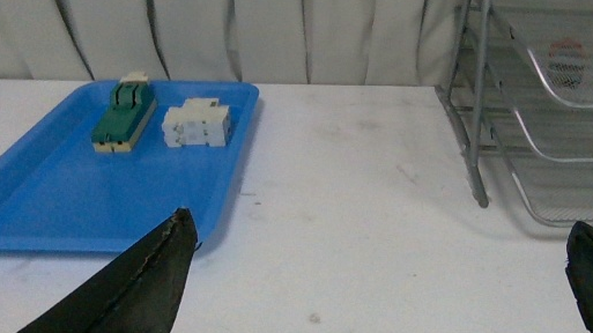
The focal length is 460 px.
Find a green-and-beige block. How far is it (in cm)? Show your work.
Pixel: (124, 117)
Edges: (107, 107), (144, 126)
Apparent size = √((144 - 107)² + (126 - 107)²) = 42 px
Actual size ≈ 5.4 cm
Distance = focal length × actual size / apparent size = 460 × 5.4 / 42 = 59.1 cm
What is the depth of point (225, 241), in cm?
44.8
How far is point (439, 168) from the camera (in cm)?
55.9
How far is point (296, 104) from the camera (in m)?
0.702
